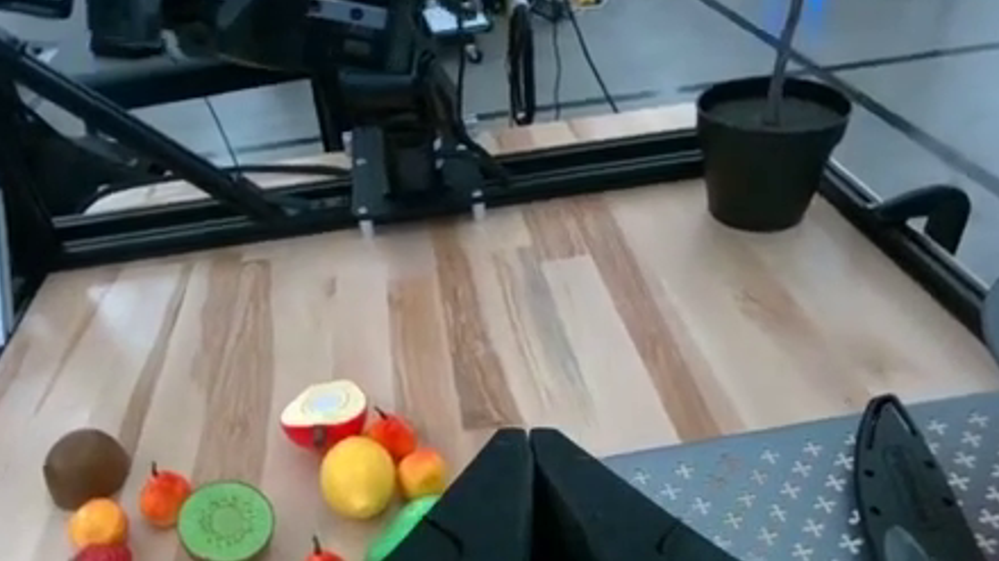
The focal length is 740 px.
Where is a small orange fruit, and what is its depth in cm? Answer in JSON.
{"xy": [98, 525], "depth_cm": 41.7}
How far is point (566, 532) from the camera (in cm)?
7.7
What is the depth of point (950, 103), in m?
2.818
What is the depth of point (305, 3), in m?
0.339
